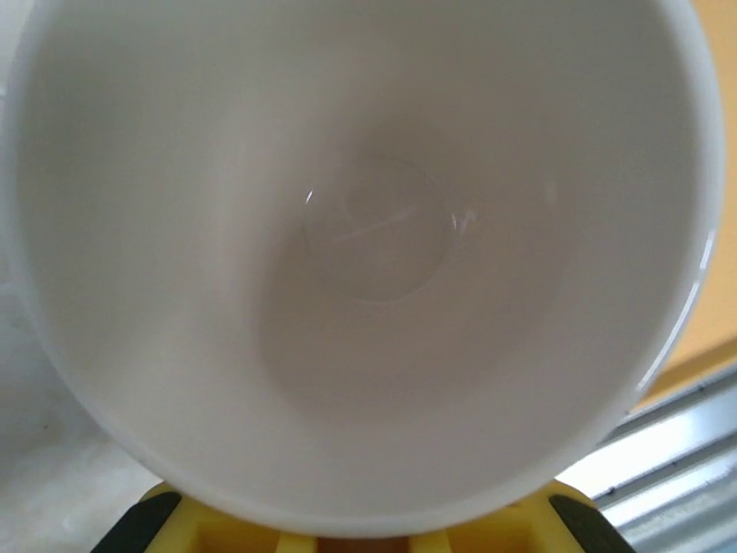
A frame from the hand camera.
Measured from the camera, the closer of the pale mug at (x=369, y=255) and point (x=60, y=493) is the pale mug at (x=369, y=255).
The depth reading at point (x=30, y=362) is 22.6 cm.
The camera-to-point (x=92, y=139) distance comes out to 6.4 cm.
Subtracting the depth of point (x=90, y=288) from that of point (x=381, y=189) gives 8.7 cm.
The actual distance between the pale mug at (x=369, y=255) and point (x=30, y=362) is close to 19.2 cm.
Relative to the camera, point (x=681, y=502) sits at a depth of 23.3 cm.
